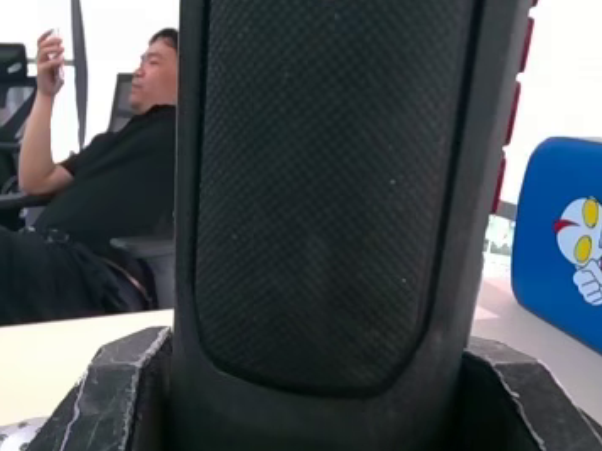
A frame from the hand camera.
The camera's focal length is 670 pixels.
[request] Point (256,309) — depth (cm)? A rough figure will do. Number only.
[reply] 6
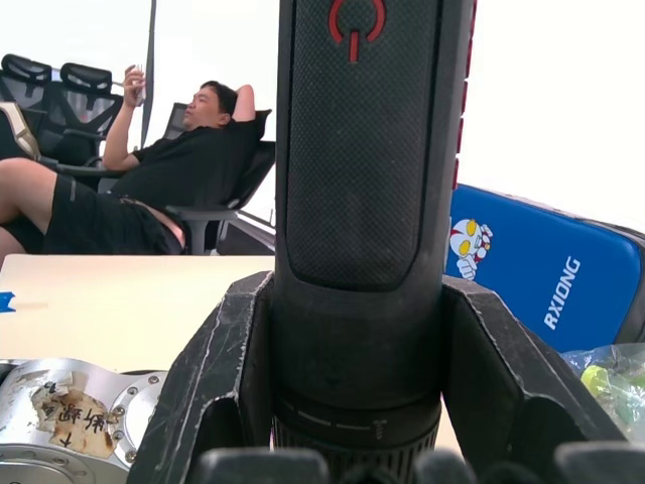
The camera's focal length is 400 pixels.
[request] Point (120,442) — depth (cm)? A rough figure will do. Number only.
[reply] 17
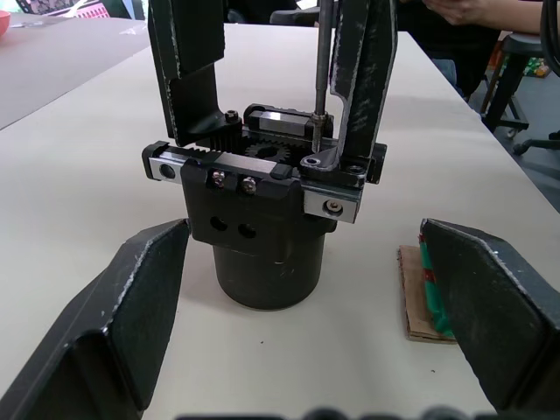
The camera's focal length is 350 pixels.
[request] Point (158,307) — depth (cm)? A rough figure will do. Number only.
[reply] 8
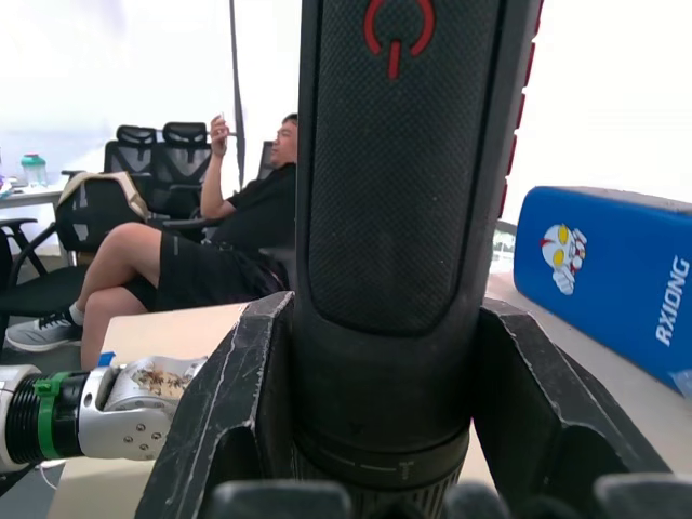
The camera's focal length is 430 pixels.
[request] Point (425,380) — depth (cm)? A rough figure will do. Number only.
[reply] 7
